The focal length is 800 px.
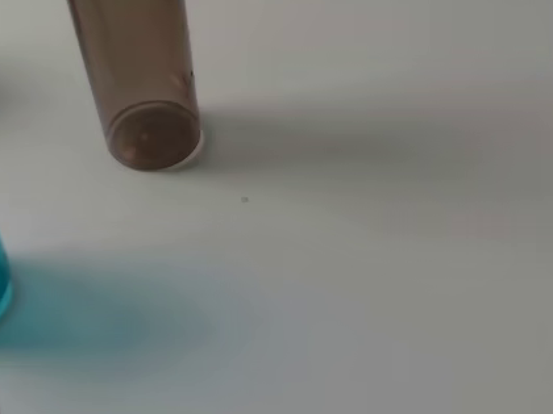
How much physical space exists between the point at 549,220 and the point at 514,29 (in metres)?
0.192

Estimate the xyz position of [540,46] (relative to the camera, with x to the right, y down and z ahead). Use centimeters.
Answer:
(19.7, -12.0, 59.8)

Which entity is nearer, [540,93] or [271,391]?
[271,391]

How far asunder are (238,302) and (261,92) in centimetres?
17.9

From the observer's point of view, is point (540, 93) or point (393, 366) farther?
point (540, 93)

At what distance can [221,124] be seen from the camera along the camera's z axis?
543mm

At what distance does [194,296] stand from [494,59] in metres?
0.295

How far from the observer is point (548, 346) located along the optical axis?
42.8 cm

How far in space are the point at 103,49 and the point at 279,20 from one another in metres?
0.210

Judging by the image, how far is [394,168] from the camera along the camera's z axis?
51.5cm

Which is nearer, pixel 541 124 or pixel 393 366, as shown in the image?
pixel 393 366

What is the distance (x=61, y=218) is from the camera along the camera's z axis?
1.597 feet

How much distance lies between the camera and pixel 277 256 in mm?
468

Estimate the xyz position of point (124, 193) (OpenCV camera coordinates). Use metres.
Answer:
(-0.095, -0.008, 0.500)

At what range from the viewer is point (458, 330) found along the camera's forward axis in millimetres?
435

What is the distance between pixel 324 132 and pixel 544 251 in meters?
0.161

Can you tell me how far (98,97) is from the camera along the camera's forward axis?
0.482m

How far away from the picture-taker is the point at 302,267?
0.463 metres

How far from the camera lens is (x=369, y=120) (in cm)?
54.5

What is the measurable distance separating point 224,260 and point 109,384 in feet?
0.315

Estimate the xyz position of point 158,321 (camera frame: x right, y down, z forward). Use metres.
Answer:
(-0.064, 0.062, 0.439)
